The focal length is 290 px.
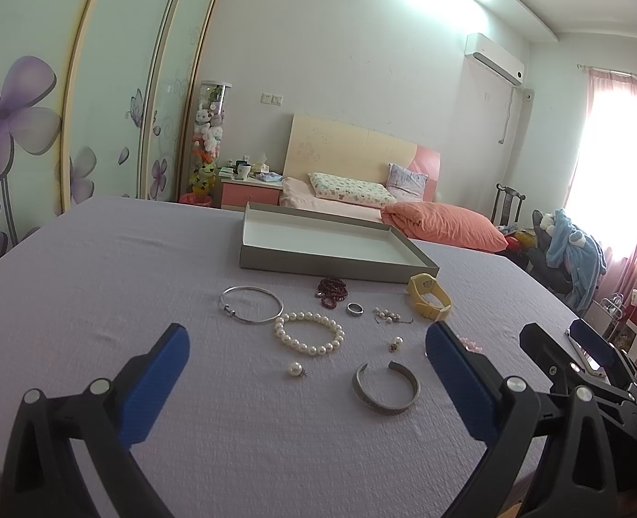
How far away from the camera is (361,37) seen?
6.384 ft

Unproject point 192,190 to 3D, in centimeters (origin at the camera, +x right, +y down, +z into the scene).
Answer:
(-102.2, -55.3, 210.4)

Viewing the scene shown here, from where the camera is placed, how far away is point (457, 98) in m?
2.352

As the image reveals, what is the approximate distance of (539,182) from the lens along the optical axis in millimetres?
2337

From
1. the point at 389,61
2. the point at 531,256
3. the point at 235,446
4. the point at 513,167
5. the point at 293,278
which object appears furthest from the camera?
the point at 513,167

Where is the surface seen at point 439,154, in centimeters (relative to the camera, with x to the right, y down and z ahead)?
(121.9, -103.0, 254.3)

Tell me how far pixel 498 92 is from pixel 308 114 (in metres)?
2.277

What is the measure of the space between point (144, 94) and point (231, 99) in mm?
1025

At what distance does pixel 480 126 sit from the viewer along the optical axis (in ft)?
8.312

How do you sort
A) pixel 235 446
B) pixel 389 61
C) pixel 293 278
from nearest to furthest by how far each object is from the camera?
pixel 235 446 < pixel 293 278 < pixel 389 61

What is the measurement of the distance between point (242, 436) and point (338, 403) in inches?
3.48

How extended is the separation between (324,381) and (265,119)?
2336 mm

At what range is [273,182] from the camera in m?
2.140

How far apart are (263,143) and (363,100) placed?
0.966m

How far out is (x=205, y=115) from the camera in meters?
1.838

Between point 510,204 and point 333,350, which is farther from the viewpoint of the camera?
point 510,204

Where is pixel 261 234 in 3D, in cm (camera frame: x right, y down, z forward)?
(-10.3, -4.4, 50.6)

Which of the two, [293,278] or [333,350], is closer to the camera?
[333,350]

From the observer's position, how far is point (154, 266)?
0.335 meters

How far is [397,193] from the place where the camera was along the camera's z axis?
7.722 ft

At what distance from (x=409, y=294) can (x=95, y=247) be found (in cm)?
48.1

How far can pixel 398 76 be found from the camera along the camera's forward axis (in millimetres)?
2169

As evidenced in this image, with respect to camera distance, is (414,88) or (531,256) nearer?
(531,256)
